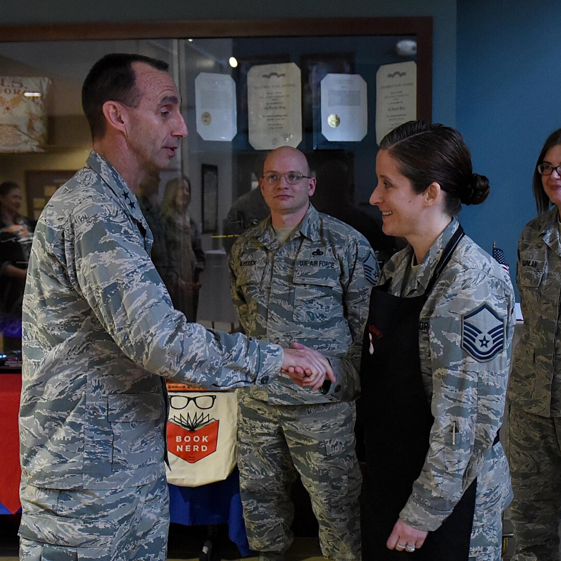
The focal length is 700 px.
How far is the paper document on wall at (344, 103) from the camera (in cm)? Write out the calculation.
Opposite edges: (344, 73), (344, 141)
Physical size ≈ 34.1 cm
Size in the image = 141 - 73 = 68 px
Depth = focal length · physical size / size in the image = 700 · 34.1 / 68 = 351.0 cm
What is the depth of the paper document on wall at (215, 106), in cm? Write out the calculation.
Opposite edges: (215, 73), (216, 141)
Physical size ≈ 34.4 cm
Size in the image = √((216 - 215)² + (141 - 73)²) = 68 px
Depth = focal length · physical size / size in the image = 700 · 34.4 / 68 = 354.1 cm
